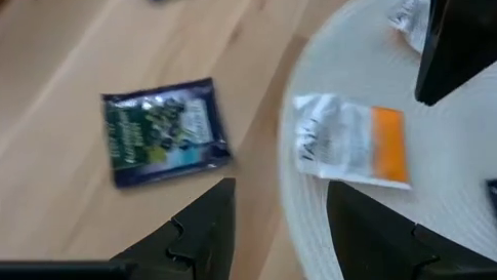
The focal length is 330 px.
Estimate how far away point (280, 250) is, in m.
0.203
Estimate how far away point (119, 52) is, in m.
0.241
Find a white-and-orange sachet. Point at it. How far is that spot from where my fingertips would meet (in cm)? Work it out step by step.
Where the fingertips would meet: at (289, 197), depth: about 11.0 cm
White-and-orange sachet: at (354, 142), depth: about 23.3 cm
Forward = object depth - fingertip depth = 23.3 - 11.0 = 12.3 cm
Right of the fingertips: about 5.7 cm
Down from the fingertips: about -1.7 cm
Total distance = sqrt(forward^2 + right^2 + down^2) = sqrt(12.3^2 + 5.7^2 + (-1.7)^2) = 13.7 cm
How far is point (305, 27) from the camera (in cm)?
26.9
